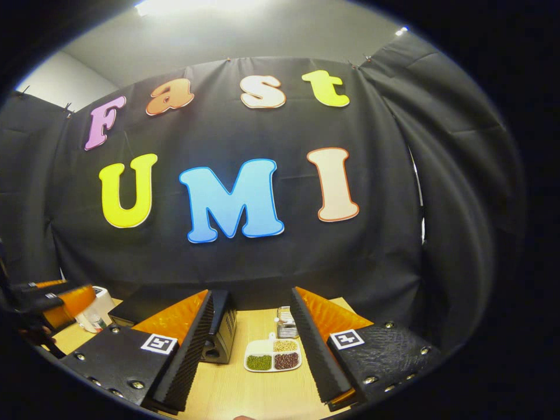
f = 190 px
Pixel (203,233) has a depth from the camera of 61.9 cm.
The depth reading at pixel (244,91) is 64.2 cm.
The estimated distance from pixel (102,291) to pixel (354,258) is 102.6 cm.
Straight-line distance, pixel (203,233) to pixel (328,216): 45.3 cm.
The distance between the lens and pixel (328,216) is 66.7 cm.
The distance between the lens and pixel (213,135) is 62.1 cm.
